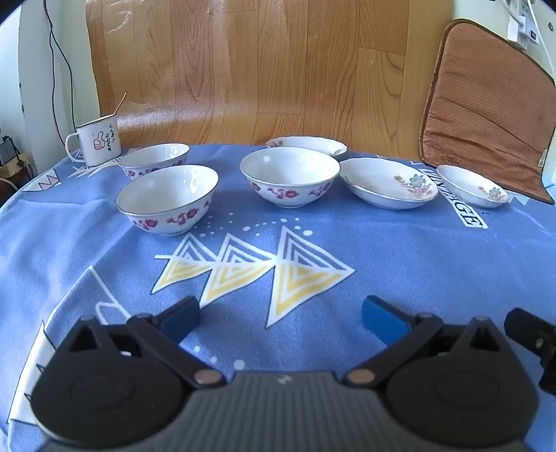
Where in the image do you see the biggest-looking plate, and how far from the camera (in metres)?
(389,183), 0.287 metres

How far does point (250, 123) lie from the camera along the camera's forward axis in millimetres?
440

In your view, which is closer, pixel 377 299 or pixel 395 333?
pixel 395 333

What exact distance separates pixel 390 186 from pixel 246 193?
0.166 metres

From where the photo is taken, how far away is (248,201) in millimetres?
249

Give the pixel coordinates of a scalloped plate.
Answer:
(308,144)

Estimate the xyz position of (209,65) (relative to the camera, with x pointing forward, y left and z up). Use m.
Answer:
(0.394, 0.143, 0.324)

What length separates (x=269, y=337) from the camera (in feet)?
0.434

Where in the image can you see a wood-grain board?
(243,63)

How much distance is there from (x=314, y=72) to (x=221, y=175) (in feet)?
0.866

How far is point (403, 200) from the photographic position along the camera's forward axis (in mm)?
219

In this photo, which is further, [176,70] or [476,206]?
[176,70]

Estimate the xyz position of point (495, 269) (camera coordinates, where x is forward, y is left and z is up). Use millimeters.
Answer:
(170, -184, -27)

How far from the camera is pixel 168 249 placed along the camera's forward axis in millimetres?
190

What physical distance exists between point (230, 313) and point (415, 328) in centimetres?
10.2

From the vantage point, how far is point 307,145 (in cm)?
38.9

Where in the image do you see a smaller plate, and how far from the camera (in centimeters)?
(473, 186), 30.6 centimeters

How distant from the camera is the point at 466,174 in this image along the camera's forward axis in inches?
12.36

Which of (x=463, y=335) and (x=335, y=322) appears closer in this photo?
(x=463, y=335)

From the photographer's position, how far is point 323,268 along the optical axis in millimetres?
177

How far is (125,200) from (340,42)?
411mm
